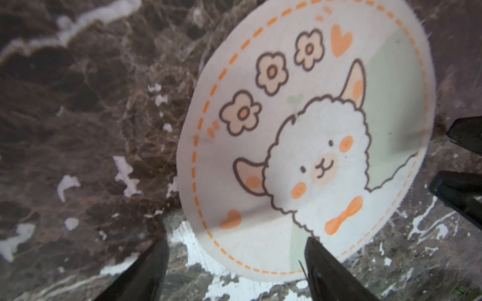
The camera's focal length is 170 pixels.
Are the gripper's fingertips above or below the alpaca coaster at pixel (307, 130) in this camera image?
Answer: Below.
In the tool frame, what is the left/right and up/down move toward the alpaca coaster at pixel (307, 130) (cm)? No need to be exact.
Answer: 4 centimeters right and 5 centimeters up.
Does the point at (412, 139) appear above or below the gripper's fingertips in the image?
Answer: Above.
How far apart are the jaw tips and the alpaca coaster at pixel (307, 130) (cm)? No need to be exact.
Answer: About 7 centimeters.
